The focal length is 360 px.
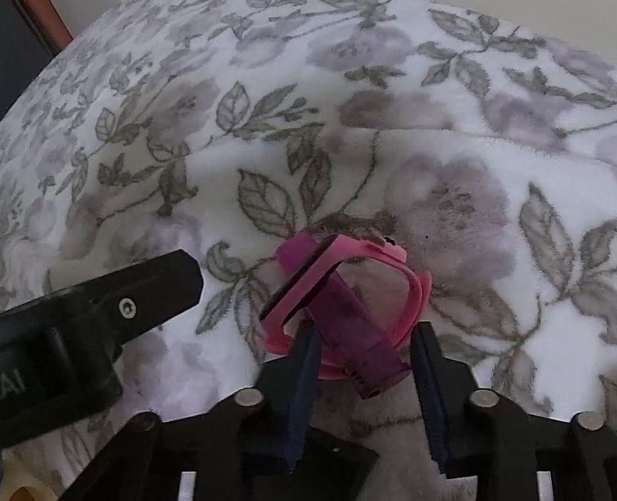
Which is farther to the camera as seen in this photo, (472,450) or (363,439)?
(363,439)

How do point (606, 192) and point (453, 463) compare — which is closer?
point (453, 463)

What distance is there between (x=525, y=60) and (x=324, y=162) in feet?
0.522

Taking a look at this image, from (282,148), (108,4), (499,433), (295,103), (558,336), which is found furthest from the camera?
(108,4)

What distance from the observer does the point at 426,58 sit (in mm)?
206

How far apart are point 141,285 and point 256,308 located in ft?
0.270

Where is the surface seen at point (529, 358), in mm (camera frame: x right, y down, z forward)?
(90, 46, 123)

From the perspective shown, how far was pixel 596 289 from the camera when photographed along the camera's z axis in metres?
0.122

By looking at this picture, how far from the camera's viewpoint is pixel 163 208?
0.688 ft

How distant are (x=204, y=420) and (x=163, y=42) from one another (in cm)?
38.8

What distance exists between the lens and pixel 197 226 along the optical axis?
0.644ft

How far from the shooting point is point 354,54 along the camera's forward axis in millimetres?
224

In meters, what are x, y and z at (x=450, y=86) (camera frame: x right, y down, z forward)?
(0.085, -0.101, 0.190)

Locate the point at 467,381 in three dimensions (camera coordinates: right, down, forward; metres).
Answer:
(0.040, 0.035, 0.082)

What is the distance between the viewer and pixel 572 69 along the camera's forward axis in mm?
172

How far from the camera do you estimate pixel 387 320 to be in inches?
5.80

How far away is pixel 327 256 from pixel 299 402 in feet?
0.186

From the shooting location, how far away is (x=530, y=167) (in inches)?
5.76

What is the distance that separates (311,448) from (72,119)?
39.4 centimetres

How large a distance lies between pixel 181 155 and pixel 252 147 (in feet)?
0.191

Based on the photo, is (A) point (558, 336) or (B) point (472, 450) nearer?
(B) point (472, 450)

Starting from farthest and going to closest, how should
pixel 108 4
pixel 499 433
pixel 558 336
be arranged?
1. pixel 108 4
2. pixel 558 336
3. pixel 499 433

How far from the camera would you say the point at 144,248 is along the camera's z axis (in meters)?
0.202
